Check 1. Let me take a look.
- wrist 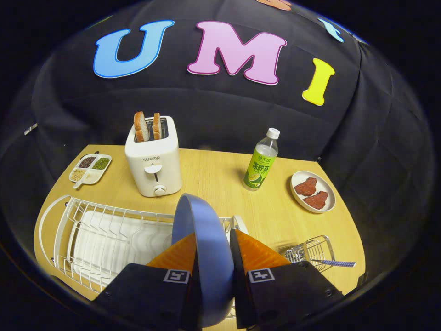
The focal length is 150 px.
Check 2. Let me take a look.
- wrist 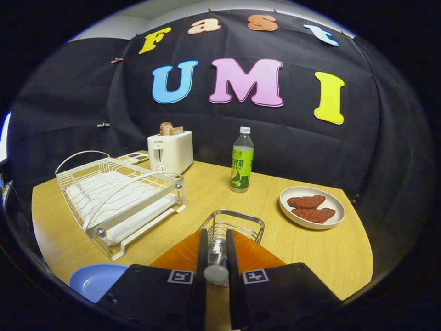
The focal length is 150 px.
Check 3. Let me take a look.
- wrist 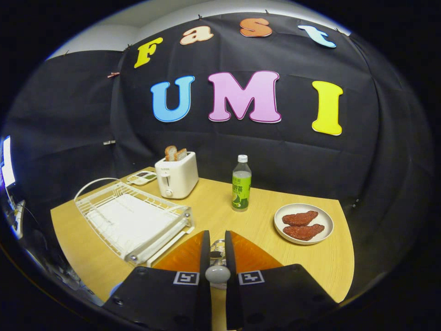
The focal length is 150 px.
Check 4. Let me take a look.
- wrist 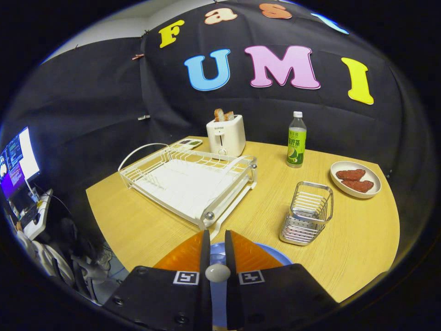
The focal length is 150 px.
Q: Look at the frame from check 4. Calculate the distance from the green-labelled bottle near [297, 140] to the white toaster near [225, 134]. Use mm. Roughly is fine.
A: 245 millimeters
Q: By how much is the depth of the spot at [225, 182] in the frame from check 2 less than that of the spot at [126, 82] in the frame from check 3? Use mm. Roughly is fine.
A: 322 millimeters
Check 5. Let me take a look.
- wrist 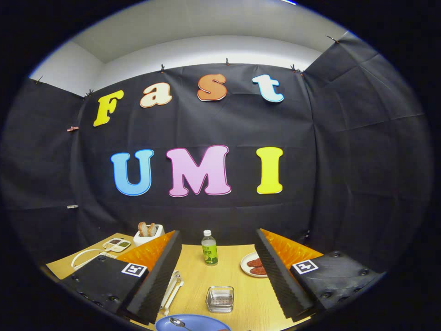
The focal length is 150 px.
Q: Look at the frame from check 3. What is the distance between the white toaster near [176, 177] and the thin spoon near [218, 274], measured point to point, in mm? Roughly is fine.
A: 486 millimeters
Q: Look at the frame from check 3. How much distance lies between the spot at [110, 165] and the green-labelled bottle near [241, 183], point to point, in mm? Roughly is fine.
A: 1061 millimeters
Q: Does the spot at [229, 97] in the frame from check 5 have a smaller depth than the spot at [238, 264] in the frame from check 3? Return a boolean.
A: false
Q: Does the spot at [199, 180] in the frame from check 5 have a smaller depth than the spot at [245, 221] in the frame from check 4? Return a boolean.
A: false
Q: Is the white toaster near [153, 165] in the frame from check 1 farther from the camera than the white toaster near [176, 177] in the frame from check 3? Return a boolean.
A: false
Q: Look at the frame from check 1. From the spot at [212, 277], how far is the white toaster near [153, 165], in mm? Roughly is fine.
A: 268 millimeters
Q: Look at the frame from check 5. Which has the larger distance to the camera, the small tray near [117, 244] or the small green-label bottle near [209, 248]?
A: the small tray
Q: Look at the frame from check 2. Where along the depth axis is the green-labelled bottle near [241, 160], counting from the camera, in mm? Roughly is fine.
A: 405 millimeters
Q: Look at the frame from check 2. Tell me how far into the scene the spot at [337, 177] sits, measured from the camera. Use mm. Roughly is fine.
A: 571 millimeters
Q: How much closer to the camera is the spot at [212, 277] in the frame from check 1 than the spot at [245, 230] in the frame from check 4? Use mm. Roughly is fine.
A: 211 millimeters
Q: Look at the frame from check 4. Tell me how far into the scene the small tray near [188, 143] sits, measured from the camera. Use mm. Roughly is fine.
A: 794 millimeters
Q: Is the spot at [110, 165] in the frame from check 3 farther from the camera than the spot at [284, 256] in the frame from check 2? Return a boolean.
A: true
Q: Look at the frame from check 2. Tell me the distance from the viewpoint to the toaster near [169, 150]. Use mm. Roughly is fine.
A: 465 millimeters
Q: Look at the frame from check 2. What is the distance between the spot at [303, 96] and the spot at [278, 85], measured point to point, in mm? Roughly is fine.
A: 121 millimeters
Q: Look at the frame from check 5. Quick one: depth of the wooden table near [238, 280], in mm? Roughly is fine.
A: 399 millimeters
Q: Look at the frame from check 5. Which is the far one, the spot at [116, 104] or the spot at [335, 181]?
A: the spot at [116, 104]
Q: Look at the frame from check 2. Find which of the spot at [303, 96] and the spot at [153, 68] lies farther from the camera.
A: the spot at [153, 68]
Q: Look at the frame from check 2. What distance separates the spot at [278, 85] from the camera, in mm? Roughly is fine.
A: 539 millimeters
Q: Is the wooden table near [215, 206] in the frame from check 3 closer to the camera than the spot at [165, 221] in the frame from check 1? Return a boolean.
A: false
